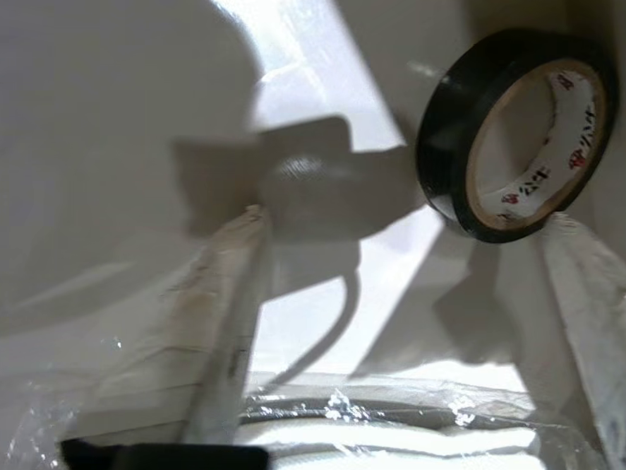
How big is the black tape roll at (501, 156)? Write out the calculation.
Actual size ≈ 6.0 cm
Edges: (465, 229), (562, 35)
Size in the image = sqrt((562 - 465)^2 + (229 - 35)^2) = 217 px
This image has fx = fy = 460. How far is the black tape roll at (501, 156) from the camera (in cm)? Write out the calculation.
Depth = focal length * actual size / size in the image = 460 * 6.0 / 217 = 12.7 cm
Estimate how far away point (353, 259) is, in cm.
15.3
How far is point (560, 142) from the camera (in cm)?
15.9
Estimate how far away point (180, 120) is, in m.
0.109
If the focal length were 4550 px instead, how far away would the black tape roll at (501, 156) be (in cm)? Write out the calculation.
Depth = focal length * actual size / size in the image = 4550 * 6.0 / 217 = 125.8 cm
